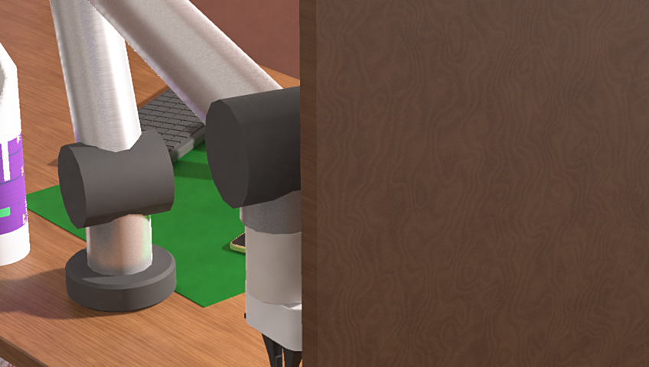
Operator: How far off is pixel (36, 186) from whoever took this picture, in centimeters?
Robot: 233 cm
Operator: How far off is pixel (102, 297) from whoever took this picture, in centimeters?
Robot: 199 cm
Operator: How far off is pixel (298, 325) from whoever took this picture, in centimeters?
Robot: 158 cm
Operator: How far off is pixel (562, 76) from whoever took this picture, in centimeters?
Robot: 161 cm
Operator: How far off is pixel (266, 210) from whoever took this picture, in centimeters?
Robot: 154 cm
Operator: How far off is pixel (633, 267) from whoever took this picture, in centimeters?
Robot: 178 cm
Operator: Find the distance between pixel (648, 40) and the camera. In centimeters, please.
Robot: 169 cm
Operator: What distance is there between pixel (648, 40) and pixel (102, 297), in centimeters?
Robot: 69 cm
